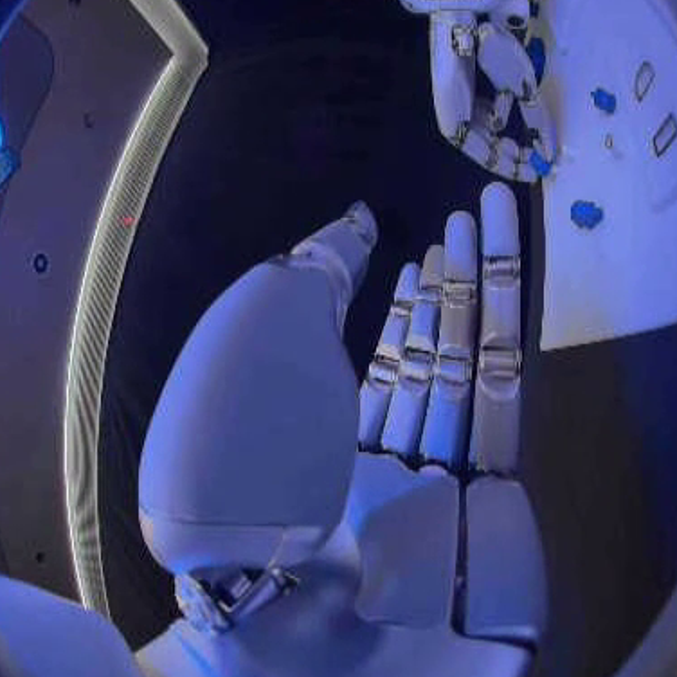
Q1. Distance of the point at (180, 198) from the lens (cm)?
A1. 95.0 cm from the camera.

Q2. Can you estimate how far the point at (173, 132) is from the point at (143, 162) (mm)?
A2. 279 mm or so.

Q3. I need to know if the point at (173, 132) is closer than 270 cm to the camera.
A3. Yes.

